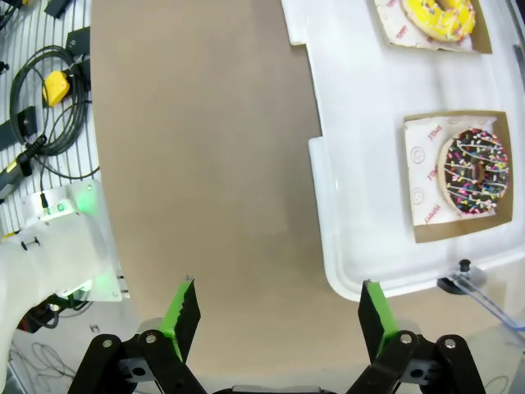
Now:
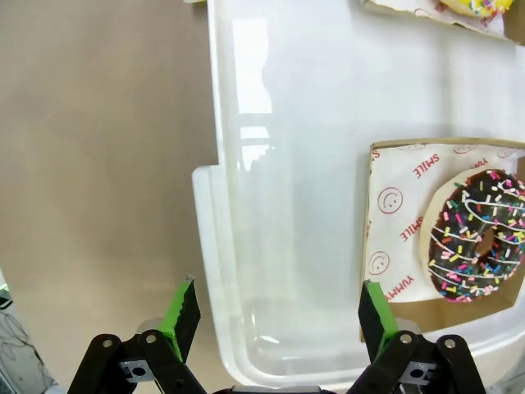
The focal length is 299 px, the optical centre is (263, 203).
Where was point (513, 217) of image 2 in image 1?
[492, 153]
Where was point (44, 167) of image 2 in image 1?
[183, 152]
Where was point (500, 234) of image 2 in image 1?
[487, 166]
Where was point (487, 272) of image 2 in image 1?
[484, 190]
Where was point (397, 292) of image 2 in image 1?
[431, 216]
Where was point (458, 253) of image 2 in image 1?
[462, 175]
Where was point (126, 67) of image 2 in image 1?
[251, 84]
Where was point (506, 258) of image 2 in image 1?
[494, 181]
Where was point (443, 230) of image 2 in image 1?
[450, 163]
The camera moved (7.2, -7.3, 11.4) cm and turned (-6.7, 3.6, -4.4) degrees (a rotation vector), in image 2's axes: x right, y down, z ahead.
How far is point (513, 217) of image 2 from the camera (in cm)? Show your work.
Match in image 1: (492, 153)
Lens distortion: too large to triangulate
Depth by eye ≈ 14.2 cm
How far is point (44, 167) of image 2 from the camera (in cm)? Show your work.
Match in image 1: (183, 152)
Lens distortion: too large to triangulate
Depth by eye ≈ 19.3 cm
